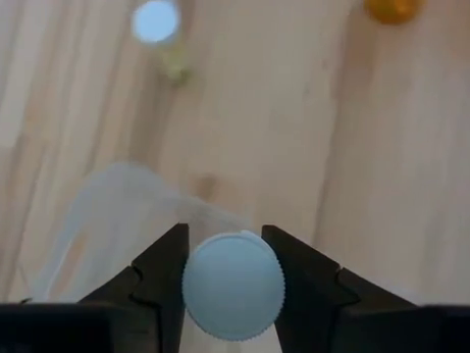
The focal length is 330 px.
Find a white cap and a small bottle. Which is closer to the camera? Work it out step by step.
White cap: pixel (232, 276), depth ~ 8.2 cm
Small bottle: pixel (156, 18), depth ~ 18.4 cm
Depths: 8.2 < 18.4
Closer: white cap
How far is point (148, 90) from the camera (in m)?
0.248
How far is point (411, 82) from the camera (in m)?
0.222
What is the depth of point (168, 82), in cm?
24.7
